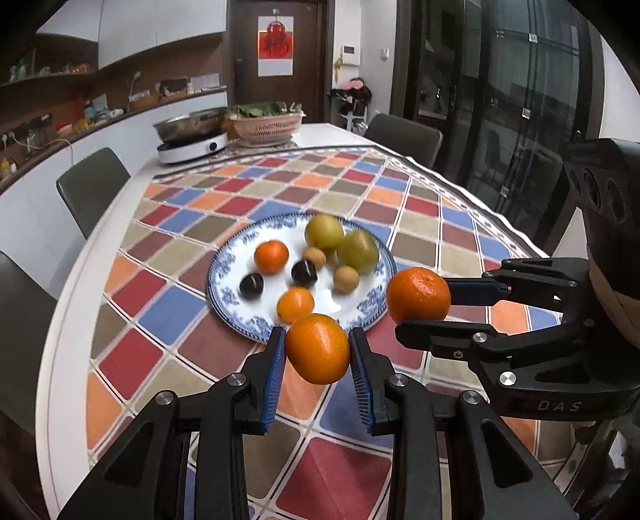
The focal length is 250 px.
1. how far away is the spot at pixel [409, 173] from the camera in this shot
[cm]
Approx. 56.7 cm.
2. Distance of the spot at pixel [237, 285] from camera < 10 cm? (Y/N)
N.
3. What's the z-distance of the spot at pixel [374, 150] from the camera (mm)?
Approx. 711 mm.
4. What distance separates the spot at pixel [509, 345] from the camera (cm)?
Approx. 7.8 cm.
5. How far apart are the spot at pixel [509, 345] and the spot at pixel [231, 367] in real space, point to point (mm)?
Approx. 205 mm.
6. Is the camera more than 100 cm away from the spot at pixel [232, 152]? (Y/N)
N.
